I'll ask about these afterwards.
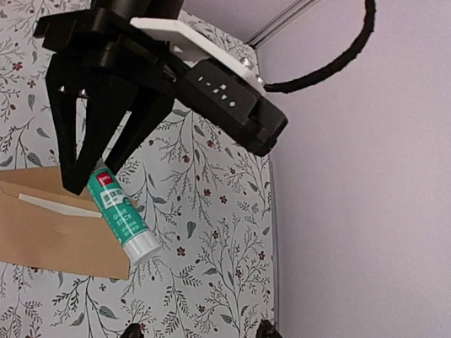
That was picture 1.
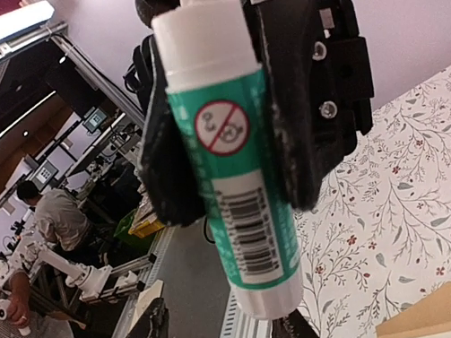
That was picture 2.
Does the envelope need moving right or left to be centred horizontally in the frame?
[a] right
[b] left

b

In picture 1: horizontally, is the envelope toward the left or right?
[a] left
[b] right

a

